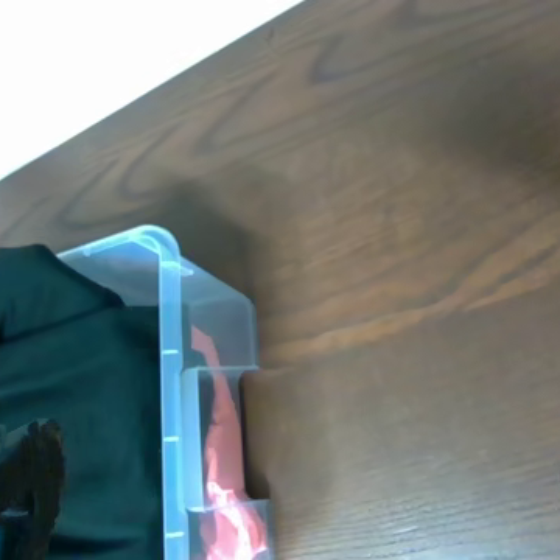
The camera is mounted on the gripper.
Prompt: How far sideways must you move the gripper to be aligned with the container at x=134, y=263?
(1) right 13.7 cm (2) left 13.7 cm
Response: 2

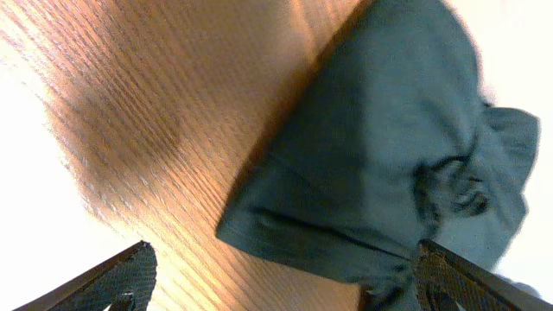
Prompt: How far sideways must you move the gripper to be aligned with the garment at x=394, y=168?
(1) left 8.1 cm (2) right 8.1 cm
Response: 2

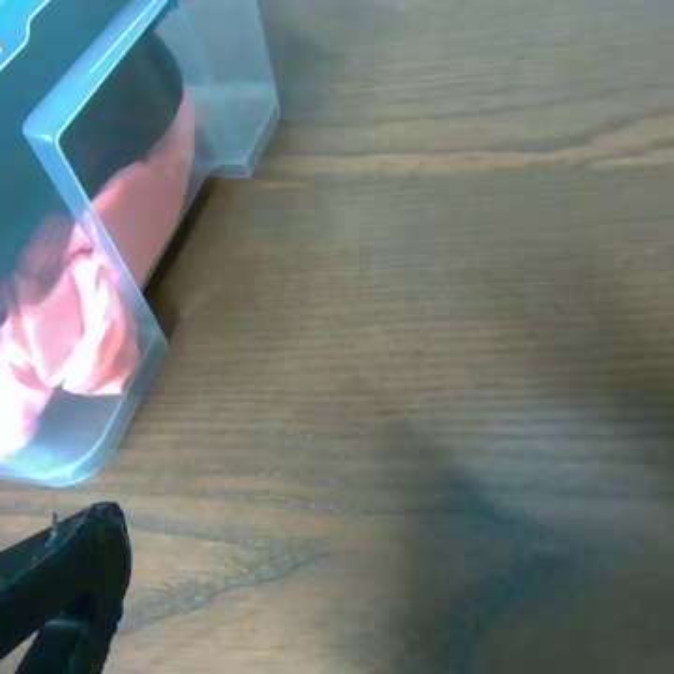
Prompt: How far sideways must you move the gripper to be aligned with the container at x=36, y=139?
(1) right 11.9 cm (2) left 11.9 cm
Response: 2

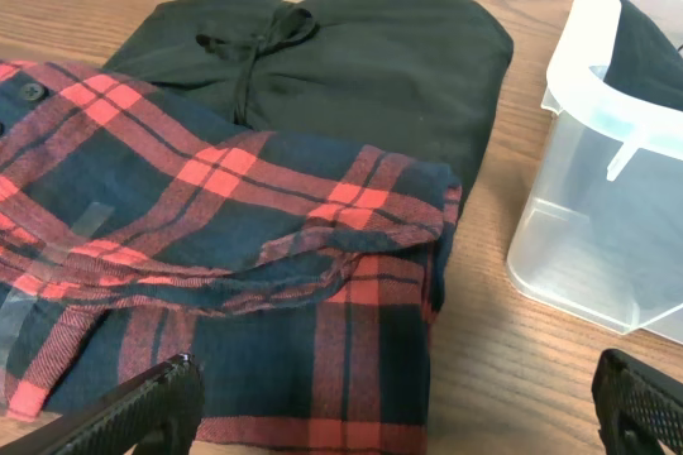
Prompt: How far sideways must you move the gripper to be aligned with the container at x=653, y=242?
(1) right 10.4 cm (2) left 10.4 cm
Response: 1

